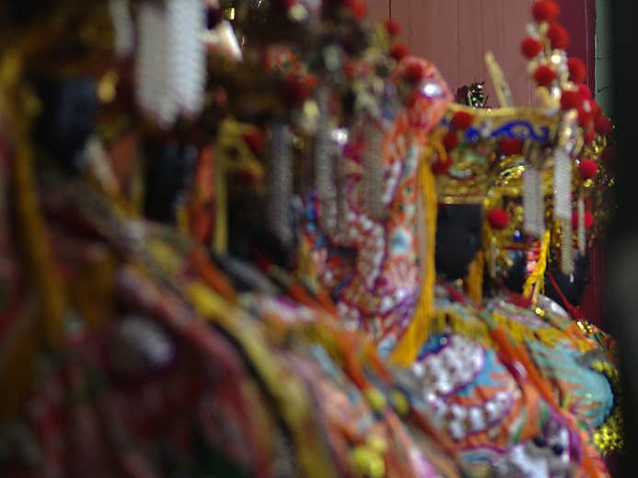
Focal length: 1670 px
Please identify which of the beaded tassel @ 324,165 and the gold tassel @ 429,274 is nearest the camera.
beaded tassel
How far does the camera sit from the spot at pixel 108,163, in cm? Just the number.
81.9
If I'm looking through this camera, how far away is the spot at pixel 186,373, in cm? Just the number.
72.9
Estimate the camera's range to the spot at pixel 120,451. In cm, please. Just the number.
70.8
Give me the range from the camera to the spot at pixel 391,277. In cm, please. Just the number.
105.0
